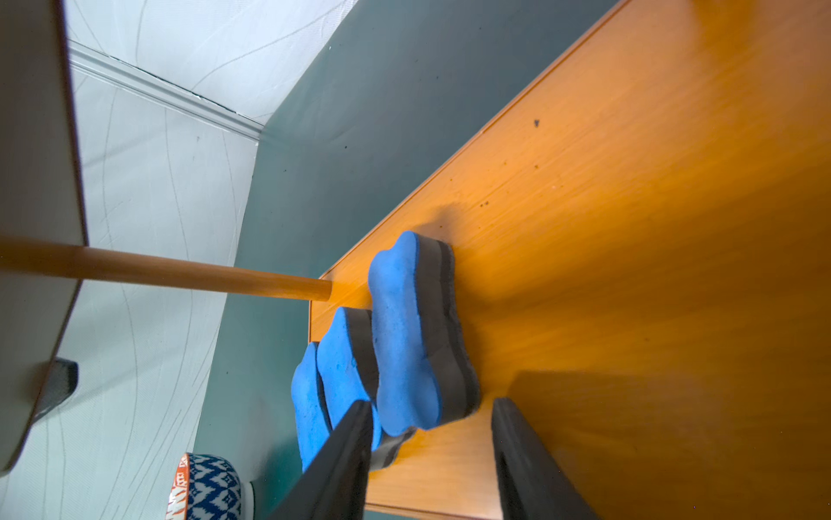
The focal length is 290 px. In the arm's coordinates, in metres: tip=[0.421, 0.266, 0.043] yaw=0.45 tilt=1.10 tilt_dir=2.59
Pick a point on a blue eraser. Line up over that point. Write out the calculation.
Blue eraser: pixel (428, 381)
Going straight down, the gripper lands at: (447, 422)
Offset right in the picture ≈ -0.004 m
Offset up in the picture ≈ 0.012 m
Picture right, in the arm's axes = (cos(yaw), sin(yaw)) = (cos(0.45), sin(0.45)) = (0.900, 0.435)
Picture up, in the arm's axes = (-sin(yaw), cos(yaw)) = (-0.435, 0.900)
Move = offset right × picture right + offset up × picture up = -0.004 × (0.900, 0.435) + 0.012 × (-0.435, 0.900) = (-0.009, 0.009) m
New position = tip + move = (0.421, 0.266) + (-0.009, 0.009) = (0.412, 0.275) m
Distance to move = √((-0.009)² + 0.009²) = 0.013 m
Lined up before the move (within 0.02 m)? 0.013 < 0.02, so yes
